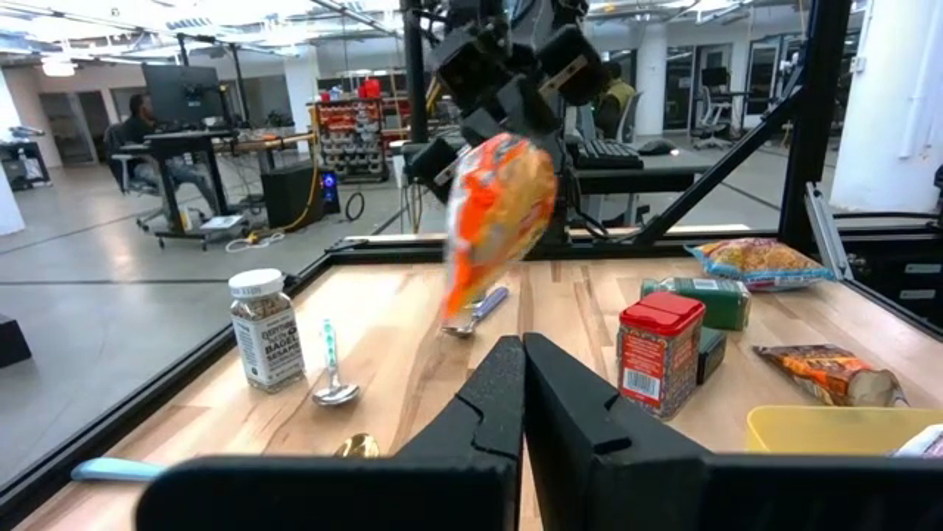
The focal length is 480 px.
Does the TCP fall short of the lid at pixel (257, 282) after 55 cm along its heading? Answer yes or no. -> no
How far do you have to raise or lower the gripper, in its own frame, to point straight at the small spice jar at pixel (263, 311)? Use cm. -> Shift 12.6 cm down.
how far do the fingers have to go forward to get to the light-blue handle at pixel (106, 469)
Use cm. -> 17.6 cm ahead.
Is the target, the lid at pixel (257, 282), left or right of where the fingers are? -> From what I can see, left.
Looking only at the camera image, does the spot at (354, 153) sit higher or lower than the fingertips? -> The spot at (354, 153) is higher in the camera image.
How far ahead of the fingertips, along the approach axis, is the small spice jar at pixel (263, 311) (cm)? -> 29.1 cm or so.
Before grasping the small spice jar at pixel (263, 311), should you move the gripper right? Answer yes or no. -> no
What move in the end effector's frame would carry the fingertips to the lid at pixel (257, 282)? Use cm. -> Move 20.5 cm left, 9.9 cm down and 29.6 cm forward.
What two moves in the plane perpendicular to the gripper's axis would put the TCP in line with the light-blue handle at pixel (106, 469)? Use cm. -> It's 28.0 cm left and 19.9 cm down.
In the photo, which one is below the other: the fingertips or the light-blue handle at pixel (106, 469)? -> The light-blue handle at pixel (106, 469) appears below the fingertips in the photo.
